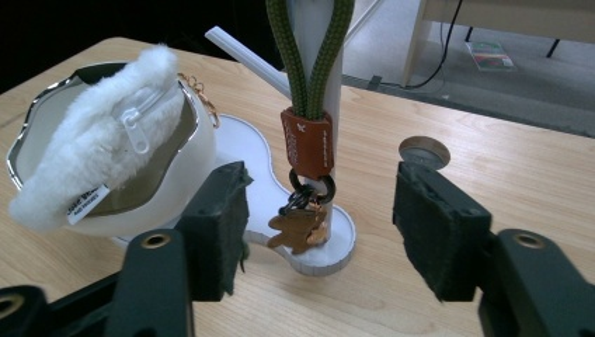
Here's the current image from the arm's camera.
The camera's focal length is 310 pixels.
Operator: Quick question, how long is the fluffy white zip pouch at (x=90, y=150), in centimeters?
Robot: 11.6
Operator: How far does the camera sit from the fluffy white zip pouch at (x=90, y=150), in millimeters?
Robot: 150
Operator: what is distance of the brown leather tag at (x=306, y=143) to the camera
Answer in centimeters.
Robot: 13.9
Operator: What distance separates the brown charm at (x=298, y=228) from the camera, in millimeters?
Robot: 192
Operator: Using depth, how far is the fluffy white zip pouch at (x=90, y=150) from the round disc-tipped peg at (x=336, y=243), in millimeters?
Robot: 168
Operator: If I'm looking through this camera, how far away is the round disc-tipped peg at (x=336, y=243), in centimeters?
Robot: 23.1
